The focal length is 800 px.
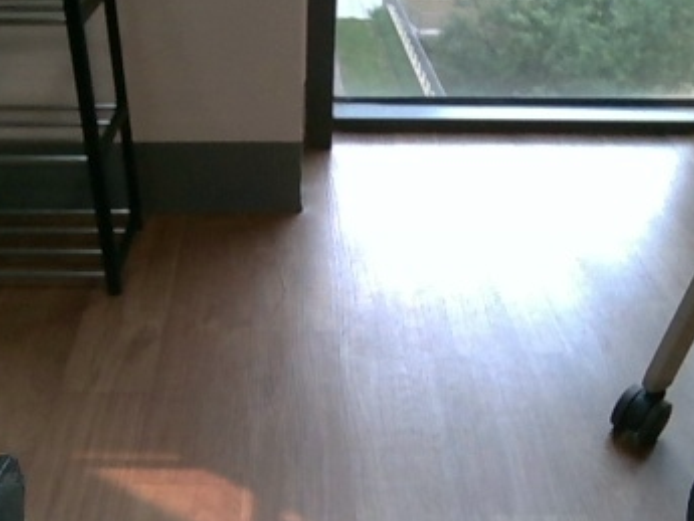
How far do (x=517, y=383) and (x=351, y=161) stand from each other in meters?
0.67

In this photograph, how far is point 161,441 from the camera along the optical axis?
801 mm

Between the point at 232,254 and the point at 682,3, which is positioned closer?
the point at 232,254

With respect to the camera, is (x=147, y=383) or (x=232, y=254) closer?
(x=147, y=383)

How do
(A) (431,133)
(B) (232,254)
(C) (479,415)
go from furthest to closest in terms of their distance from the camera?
(A) (431,133)
(B) (232,254)
(C) (479,415)

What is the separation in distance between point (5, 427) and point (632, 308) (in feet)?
2.56

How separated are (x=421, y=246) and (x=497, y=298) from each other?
0.17 metres

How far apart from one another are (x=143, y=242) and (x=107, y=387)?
13.92 inches

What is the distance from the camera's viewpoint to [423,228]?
4.100 ft

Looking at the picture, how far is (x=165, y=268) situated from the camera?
3.643ft

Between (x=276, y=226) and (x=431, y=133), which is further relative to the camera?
(x=431, y=133)

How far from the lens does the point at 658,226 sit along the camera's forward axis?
4.206 feet

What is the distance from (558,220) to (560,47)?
1.739 ft

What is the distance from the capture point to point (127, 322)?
98.9 centimetres

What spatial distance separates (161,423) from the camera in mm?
825

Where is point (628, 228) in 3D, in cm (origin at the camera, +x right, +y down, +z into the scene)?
(43.3, -4.8, 127.1)

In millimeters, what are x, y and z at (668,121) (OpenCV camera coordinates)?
(632, -272, 1638)

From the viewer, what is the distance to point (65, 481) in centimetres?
74.4

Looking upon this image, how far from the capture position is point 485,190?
1.38m

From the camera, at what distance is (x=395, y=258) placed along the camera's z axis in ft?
3.81

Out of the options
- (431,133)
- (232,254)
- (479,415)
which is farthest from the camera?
(431,133)

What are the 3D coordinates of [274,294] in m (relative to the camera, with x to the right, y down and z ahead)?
(-0.097, 0.046, 1.061)

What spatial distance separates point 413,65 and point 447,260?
612 millimetres
